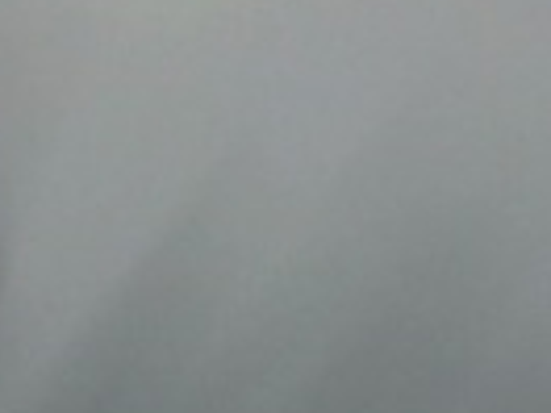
[request] Between the surface at [490, 85] and the surface at [394, 381], which is further from where the shot was taken?
(A) the surface at [490, 85] (B) the surface at [394, 381]
[reply] A
[request] How far into the scene is the surface at [494, 360], counting from the camera?
(A) 0.205 m (B) 0.419 m (C) 0.143 m (D) 0.293 m
[reply] C
[request] From where this photo was taken, how far away is the surface at [494, 52]?
(A) 0.354 m (B) 0.183 m
[reply] B
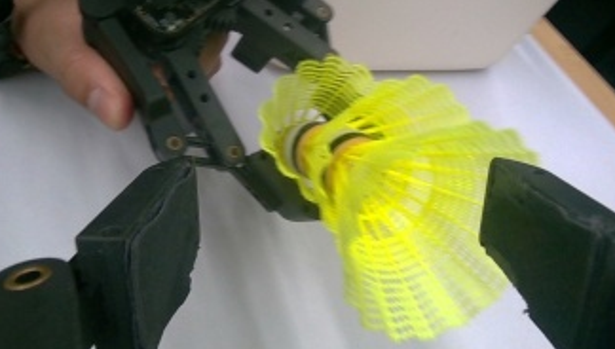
[request] Between the surface at [456, 78] and the surface at [145, 196], which is further from where the shot was taken?
(A) the surface at [456, 78] (B) the surface at [145, 196]
[reply] A
[request] How far into the scene is the surface at [23, 93], counting from the camera?
(A) 0.234 m (B) 0.108 m (C) 0.509 m (D) 0.050 m
[reply] A
[request] From where this photo was taken, how far away is the surface at [359, 71]?
(A) 0.170 m (B) 0.251 m
[reply] A
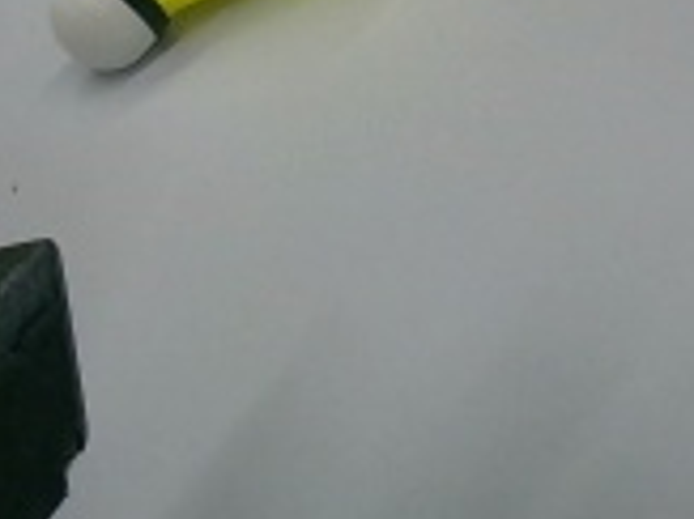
[request] Between the surface at [57, 2] and the surface at [393, 261], which is further from where the shot was taken?
(A) the surface at [393, 261] (B) the surface at [57, 2]
[reply] B
[request] How far into the scene is the surface at [610, 202], counting from the camera?
(A) 0.171 m (B) 0.249 m (C) 0.118 m (D) 0.363 m
[reply] A
[request] From where this photo was taken, how far away is the surface at [623, 346]?
(A) 0.149 m (B) 0.096 m (C) 0.230 m
[reply] A
